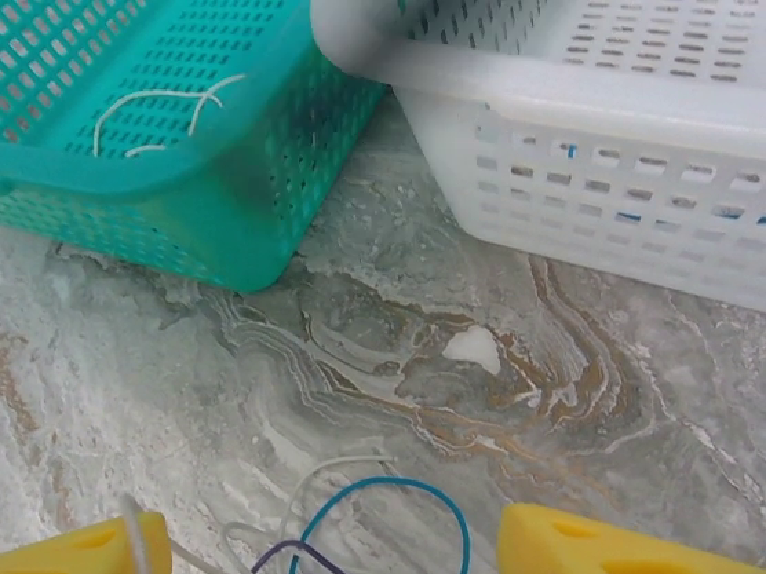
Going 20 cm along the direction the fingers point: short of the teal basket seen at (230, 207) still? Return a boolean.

false

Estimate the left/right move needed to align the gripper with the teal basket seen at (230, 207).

left 3.1 cm

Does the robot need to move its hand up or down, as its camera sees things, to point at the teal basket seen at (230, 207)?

up

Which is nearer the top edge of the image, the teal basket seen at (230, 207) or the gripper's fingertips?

the teal basket seen at (230, 207)

